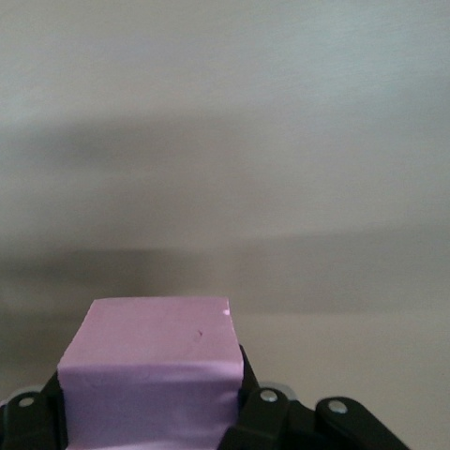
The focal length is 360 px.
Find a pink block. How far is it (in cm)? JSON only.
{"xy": [149, 369], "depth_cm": 12.1}
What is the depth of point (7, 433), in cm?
9.3
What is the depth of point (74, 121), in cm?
24.7
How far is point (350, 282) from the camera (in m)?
0.266
